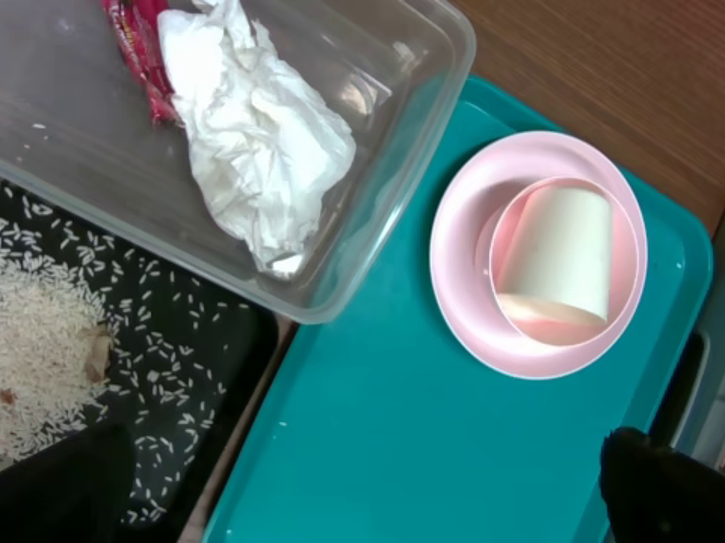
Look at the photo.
**Question:** Shift needed to aim at the tissue at [272, 144], excluding any forward motion (millimeters)?
**Answer:** left by 60 and up by 11

**Question:** What direction, left or right, puts the gripper in line with the teal tray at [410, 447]?
**Answer:** right

**Question:** Is the red wrapper to your left, gripper-wise? Yes or no?
**Answer:** Yes.

**Question:** In the direction the gripper is pointing, how far off is the red wrapper (millimeters)? Just the number.
**Answer:** 232

**Question:** In the approach direction, what's the distance between the fingertips and the tissue at [272, 144] (millimeters)? Just the number.
**Answer:** 234

